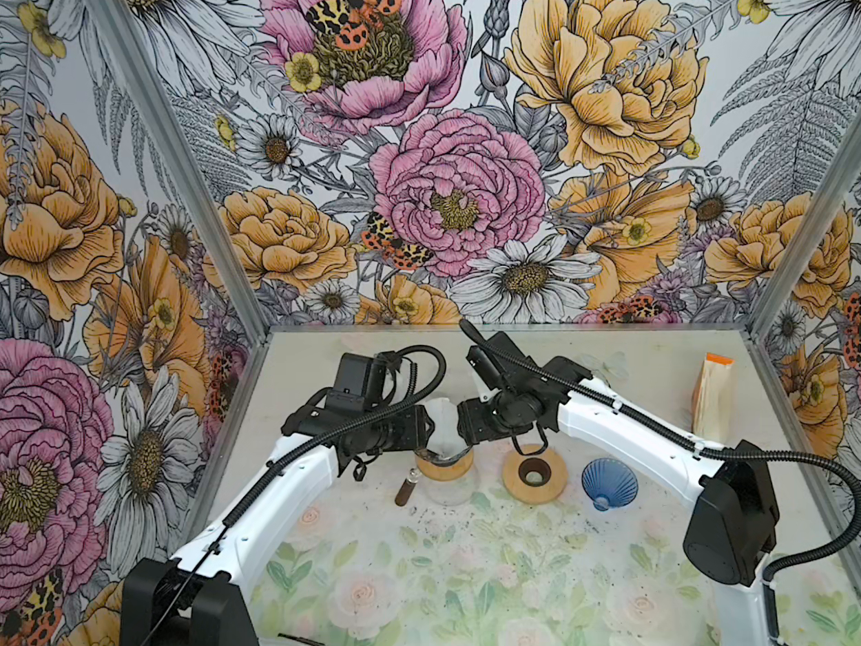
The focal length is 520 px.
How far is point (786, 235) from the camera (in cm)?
109.7
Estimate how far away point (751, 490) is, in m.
0.52
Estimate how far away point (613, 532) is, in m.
0.92
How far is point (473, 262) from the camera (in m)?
1.14
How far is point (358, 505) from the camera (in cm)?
94.8
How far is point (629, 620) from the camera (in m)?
0.82
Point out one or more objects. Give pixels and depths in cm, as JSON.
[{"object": "blue glass dripper cone", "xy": [606, 491], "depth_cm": 95.0}, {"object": "clear glass carafe brown handle", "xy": [443, 486], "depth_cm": 96.6}, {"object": "coffee filter pack orange top", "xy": [709, 405], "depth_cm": 100.3}]
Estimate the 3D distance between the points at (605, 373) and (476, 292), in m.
0.34
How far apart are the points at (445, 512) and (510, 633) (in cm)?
23.0
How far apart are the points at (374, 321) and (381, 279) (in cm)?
13.4
